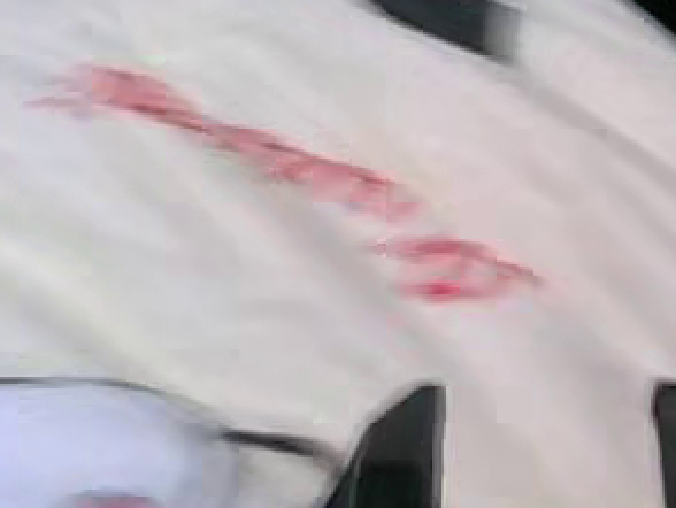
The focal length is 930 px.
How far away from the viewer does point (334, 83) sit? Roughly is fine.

about 29 centimeters

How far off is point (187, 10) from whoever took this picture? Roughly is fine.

about 33 centimeters

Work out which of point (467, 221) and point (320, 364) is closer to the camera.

point (320, 364)

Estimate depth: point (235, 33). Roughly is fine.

about 32 centimeters

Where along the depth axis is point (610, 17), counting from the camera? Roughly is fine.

about 35 centimeters

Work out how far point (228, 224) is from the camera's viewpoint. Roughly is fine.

about 23 centimeters

